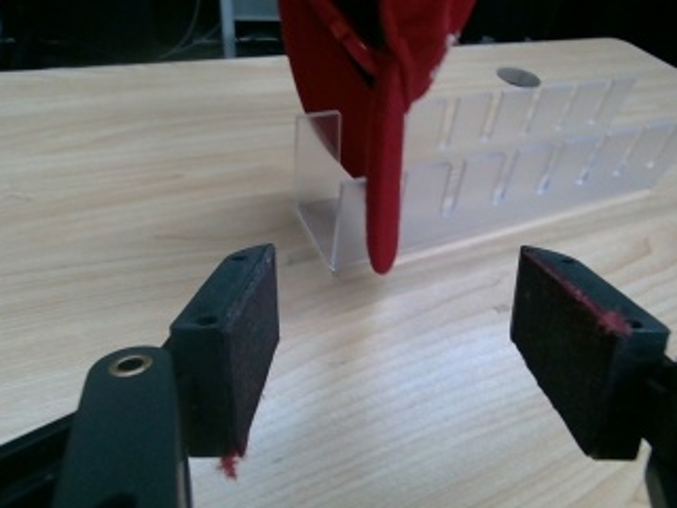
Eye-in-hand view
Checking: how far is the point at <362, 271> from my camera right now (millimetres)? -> 361 millimetres.
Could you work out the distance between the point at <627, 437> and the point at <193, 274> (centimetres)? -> 30.5 centimetres.
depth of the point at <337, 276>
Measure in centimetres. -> 35.5 centimetres.
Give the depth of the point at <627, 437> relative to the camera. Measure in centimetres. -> 7.7 centimetres.
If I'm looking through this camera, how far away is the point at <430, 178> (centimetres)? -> 31.7 centimetres.
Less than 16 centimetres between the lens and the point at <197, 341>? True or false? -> True.
